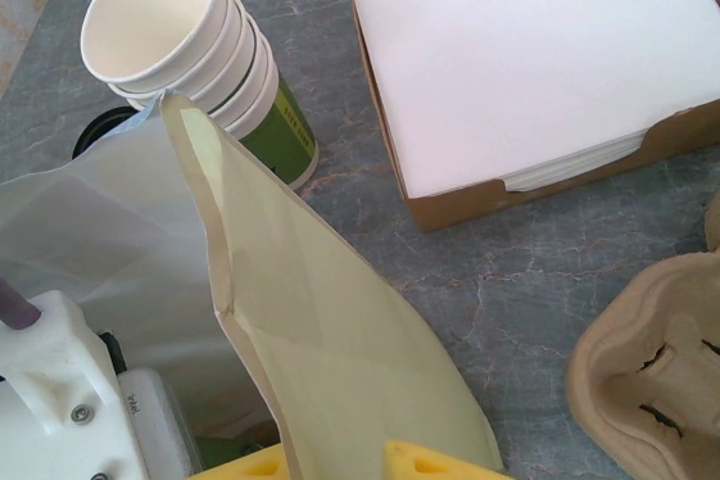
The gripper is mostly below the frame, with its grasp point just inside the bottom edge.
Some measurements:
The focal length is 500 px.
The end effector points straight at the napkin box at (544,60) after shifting 12.6 centimetres to the right and 5.6 centimetres up.
